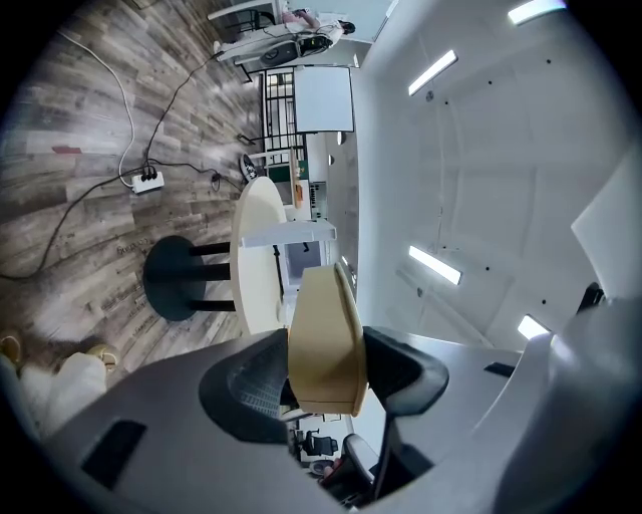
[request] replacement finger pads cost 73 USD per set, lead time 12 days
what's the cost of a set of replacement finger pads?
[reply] A set of replacement finger pads costs 73 USD.
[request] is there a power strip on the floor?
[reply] Yes, a white one.
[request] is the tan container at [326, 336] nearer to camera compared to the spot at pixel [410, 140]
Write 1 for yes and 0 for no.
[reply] 1
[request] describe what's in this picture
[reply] A sideways fisheye view of a room with wood-look flooring, a round table on a dark base, cables on the floor, ceiling lights, and a gripper with black fingers around a tan object.
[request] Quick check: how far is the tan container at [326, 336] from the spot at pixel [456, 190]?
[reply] ~3.36 meters
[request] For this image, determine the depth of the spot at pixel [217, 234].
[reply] ~1.28 meters
